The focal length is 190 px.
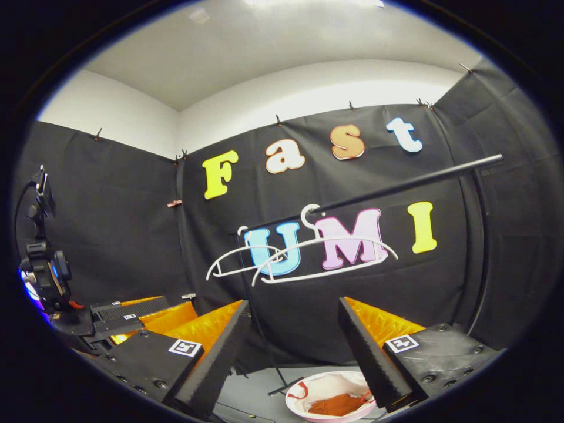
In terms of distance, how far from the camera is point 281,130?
1.09 m

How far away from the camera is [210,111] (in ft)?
5.41

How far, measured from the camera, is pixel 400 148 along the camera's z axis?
88.4cm

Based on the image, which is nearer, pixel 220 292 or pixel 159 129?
pixel 220 292

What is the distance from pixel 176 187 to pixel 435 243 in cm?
163.1

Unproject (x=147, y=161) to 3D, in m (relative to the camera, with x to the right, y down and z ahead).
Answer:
(-0.901, -0.380, 0.975)

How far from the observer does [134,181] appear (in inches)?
35.64

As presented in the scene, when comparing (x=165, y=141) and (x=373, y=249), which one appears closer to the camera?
(x=373, y=249)

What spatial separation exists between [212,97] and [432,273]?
2.69 m

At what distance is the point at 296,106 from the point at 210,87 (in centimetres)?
113.7

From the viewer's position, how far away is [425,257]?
73.2 cm

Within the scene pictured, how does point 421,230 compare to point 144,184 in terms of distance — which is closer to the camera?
point 421,230

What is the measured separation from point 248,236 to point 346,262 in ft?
1.72

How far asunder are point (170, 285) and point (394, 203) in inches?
53.23

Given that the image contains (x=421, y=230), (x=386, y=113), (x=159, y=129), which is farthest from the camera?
(x=159, y=129)

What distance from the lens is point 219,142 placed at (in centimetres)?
115.9

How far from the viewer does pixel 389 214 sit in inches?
32.69

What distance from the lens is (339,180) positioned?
947 millimetres

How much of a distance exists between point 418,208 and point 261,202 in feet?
2.80

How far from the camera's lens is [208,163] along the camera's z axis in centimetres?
113.4

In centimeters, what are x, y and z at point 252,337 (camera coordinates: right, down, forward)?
(-20.3, 91.3, 94.3)

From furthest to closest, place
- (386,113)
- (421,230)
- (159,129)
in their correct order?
1. (159,129)
2. (386,113)
3. (421,230)

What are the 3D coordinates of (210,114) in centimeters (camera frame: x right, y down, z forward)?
(-76.9, -116.6, 163.8)
